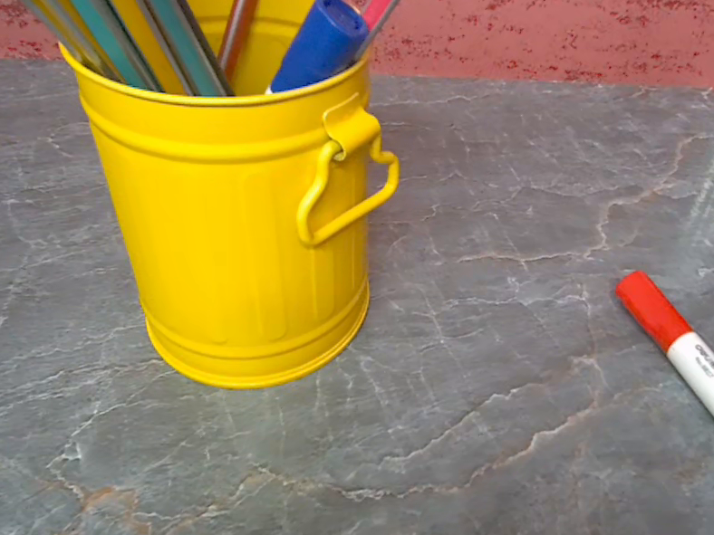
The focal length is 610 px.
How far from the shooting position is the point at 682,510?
0.667 ft

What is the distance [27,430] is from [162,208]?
95 mm

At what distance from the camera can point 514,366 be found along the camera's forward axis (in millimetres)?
250

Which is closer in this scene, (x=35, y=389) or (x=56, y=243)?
(x=35, y=389)

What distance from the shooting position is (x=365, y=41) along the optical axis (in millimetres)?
179

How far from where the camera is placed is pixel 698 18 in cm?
42.5

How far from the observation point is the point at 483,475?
21.6cm

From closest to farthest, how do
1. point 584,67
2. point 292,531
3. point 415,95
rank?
point 292,531 → point 415,95 → point 584,67

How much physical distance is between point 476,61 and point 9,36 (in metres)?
0.326

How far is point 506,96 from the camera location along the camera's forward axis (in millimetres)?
414

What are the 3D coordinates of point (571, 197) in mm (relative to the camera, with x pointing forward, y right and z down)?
(332, 123, -38)

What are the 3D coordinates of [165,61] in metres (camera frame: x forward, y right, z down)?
(0.177, -0.051, -0.054)

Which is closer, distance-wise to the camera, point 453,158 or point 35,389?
point 35,389

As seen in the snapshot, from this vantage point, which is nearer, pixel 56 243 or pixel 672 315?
pixel 672 315

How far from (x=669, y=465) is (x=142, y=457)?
0.188 metres

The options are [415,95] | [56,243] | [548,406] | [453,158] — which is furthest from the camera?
[415,95]

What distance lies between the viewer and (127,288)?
0.286 metres

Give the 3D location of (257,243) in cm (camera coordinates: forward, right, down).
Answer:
(20.3, -3.0, -0.8)

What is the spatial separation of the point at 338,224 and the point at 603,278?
0.150 meters

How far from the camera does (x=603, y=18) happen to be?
16.92 inches

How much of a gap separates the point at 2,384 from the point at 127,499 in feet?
0.232

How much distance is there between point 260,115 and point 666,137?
0.315 m

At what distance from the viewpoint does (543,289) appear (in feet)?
0.920
